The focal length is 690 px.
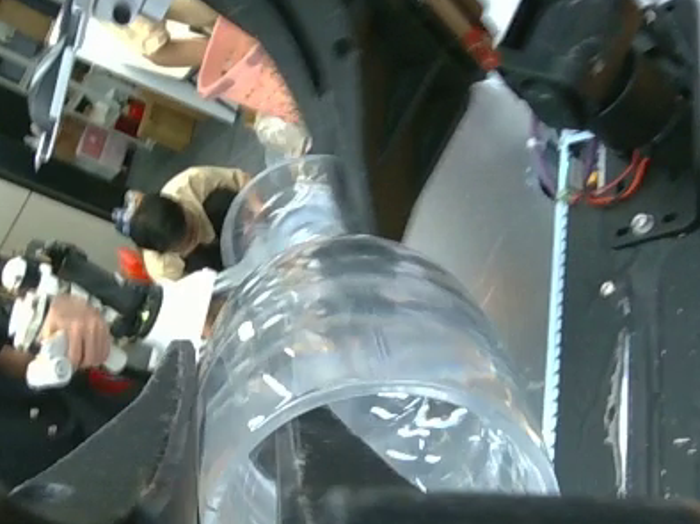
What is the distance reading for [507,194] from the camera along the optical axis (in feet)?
2.115

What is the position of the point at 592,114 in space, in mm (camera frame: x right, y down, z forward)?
(160, -98, 478)

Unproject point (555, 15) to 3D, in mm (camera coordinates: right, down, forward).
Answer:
(129, -156, 454)

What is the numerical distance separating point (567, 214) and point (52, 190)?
4.226 metres

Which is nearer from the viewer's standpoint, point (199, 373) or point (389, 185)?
point (199, 373)

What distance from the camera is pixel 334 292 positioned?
122 millimetres

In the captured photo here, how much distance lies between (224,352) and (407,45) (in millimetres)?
170

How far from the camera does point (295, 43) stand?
24.9cm

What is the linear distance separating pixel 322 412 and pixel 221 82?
2.947ft

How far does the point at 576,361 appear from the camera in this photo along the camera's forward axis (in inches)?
20.25

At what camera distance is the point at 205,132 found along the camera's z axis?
4726 millimetres

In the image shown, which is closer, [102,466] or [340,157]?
[102,466]

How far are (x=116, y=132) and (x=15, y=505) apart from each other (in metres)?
5.350

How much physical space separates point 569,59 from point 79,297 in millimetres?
793

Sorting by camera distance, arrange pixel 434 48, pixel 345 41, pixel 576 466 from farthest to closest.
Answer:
pixel 576 466
pixel 434 48
pixel 345 41

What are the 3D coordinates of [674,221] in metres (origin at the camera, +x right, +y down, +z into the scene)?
(0.217, -0.027, 0.488)

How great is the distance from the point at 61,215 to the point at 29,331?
3.675 metres

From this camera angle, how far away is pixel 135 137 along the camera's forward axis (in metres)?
5.058

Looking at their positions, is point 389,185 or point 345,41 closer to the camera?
point 345,41

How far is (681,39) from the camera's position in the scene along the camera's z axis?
53.8cm

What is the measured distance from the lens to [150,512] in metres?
0.068

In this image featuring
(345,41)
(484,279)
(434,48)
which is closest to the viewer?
(345,41)

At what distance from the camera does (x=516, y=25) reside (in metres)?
0.465
